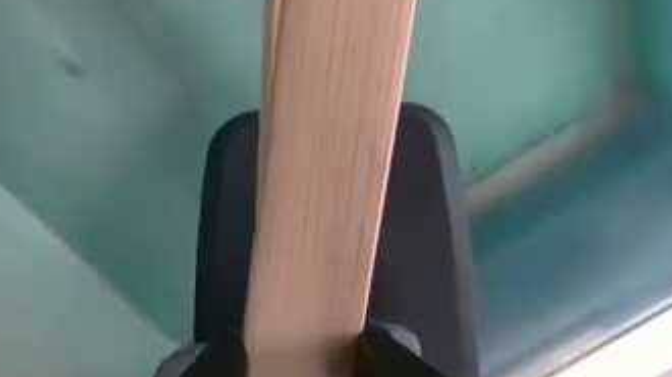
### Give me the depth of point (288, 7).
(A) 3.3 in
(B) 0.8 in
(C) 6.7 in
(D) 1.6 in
A

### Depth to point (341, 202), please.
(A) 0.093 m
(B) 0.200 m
A

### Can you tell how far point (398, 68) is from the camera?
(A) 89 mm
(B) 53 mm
A

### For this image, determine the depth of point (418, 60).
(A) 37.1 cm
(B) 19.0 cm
B

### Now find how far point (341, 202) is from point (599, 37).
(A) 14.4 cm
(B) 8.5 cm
A

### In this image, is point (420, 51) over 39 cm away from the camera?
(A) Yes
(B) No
B

